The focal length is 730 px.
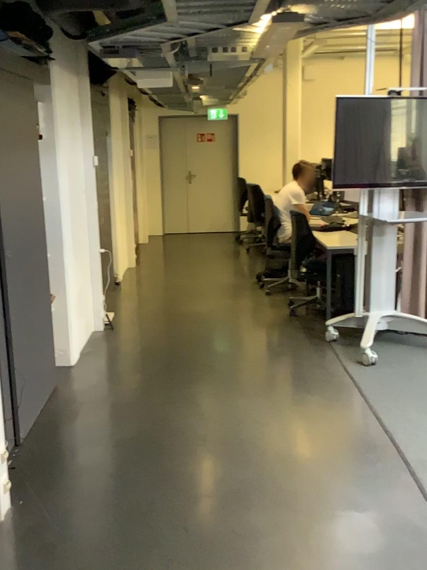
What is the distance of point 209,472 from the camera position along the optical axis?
3.60 metres

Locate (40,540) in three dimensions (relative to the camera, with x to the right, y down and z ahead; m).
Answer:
(-0.72, 1.06, 3.01)

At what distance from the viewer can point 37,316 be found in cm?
451

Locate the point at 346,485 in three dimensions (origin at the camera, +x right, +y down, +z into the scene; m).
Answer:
(0.63, 0.95, 3.45)

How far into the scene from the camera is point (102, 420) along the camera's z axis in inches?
168

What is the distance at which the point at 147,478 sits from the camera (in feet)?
11.6

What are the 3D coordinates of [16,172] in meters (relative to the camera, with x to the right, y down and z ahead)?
(-1.08, -0.62, 3.98)

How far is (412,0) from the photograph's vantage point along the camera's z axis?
293cm

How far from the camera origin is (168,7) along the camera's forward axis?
2.71 metres

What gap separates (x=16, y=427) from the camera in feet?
13.3

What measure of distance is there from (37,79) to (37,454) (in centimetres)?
213

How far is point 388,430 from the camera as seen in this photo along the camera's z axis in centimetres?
408

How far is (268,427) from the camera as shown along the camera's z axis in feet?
13.6
